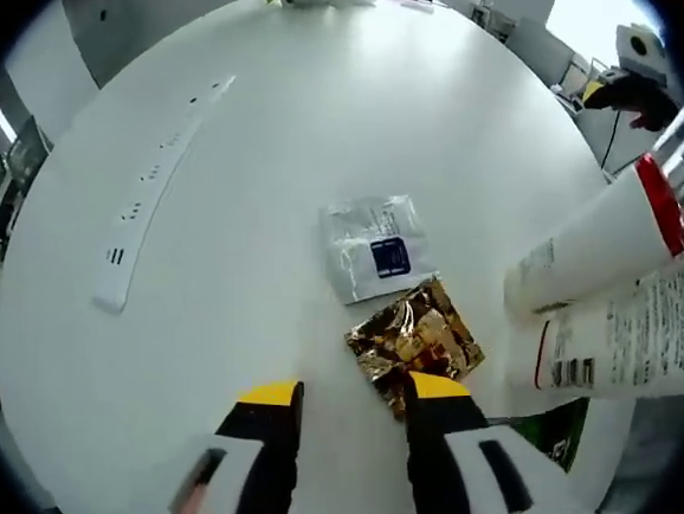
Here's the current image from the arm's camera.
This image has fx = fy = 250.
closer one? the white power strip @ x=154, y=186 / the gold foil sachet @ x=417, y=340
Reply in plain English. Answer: For the white power strip @ x=154, y=186 versus the gold foil sachet @ x=417, y=340, closer to the camera is the gold foil sachet.
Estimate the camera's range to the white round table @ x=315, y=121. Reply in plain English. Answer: In camera coordinates, the white round table @ x=315, y=121 has a depth of 19.2 cm.
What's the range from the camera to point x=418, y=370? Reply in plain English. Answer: The range from the camera to point x=418, y=370 is 11.7 cm.
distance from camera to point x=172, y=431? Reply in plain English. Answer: The scene depth at point x=172, y=431 is 10.0 cm.
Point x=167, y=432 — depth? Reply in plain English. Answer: Point x=167, y=432 has a depth from the camera of 9.9 cm.
